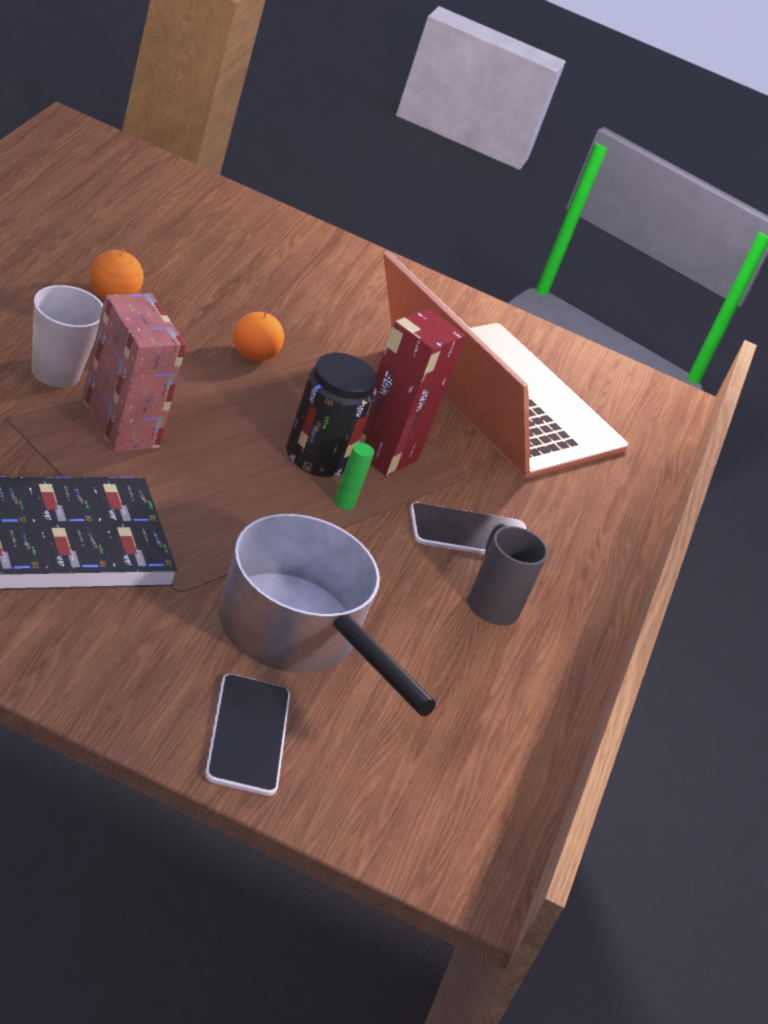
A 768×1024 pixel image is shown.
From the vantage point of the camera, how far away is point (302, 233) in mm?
2710

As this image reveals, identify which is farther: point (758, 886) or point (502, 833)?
point (758, 886)

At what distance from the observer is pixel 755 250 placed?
11.087 feet

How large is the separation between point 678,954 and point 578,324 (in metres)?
1.34

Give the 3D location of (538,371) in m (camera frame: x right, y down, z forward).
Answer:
(0.233, -0.212, 2.575)

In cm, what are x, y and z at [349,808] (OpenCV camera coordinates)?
(-3.7, 31.5, 181.3)

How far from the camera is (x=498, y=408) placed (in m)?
2.32

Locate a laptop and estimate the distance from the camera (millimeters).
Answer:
(506,392), 2266 millimeters

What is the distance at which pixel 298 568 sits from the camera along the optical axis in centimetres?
205.9

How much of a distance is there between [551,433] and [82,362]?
2.231ft

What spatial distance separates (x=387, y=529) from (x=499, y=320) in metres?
0.61

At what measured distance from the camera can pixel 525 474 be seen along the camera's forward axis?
236.3 centimetres

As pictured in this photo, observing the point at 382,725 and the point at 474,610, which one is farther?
the point at 474,610

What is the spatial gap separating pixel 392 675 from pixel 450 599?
31.7 cm

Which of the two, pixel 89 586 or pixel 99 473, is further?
pixel 99 473

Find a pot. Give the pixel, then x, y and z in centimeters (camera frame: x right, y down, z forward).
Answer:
[311,583], at (-8.8, 8.6, 206.6)

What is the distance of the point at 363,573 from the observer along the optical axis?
2006 millimetres

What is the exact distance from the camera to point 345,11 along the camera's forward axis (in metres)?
5.72

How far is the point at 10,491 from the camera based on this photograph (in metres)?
2.00
